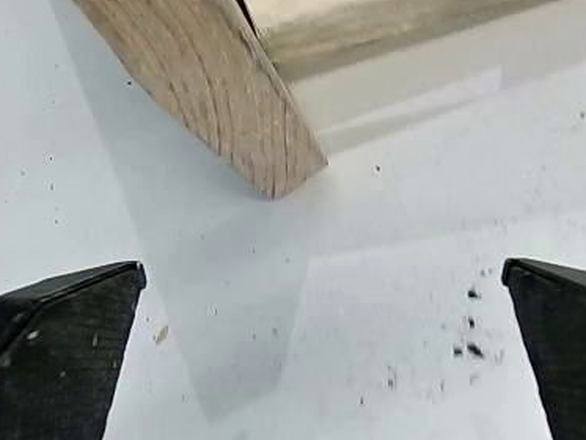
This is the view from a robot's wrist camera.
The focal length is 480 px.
Input: Compute the depth of pixel (93, 197) in camera coordinates. Measure in mm.
Output: approximately 188 mm
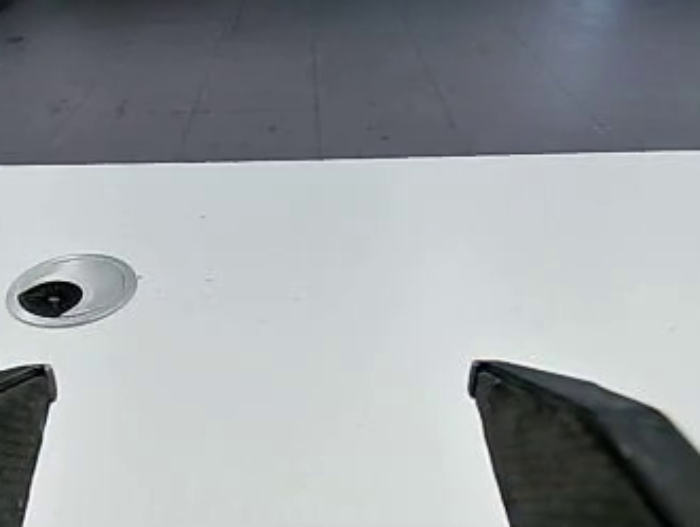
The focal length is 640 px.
Input: Compute the depth of pixel (366, 180) in camera coordinates. Measure in mm.
Output: approximately 389 mm
